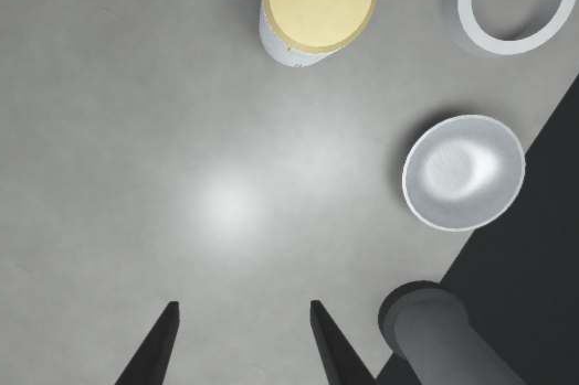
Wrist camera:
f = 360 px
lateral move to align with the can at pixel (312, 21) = 4.4 cm to the right
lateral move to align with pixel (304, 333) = 7.1 cm to the right
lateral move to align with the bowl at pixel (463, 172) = 22.0 cm to the right
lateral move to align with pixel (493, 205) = 24.2 cm to the right
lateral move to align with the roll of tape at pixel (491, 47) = 21.5 cm to the right
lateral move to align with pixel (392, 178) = 15.2 cm to the right
